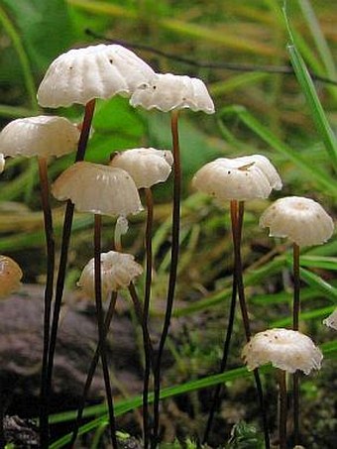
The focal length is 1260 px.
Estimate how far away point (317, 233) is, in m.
0.18
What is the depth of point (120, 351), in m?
0.24
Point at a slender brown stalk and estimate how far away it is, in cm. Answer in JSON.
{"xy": [48, 292], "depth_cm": 18.2}
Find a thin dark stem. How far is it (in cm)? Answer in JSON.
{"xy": [61, 264], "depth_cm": 17.9}
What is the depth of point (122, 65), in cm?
16.4
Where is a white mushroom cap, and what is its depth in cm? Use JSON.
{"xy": [92, 75], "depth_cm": 16.2}
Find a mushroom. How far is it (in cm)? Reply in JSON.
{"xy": [171, 100], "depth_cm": 17.4}
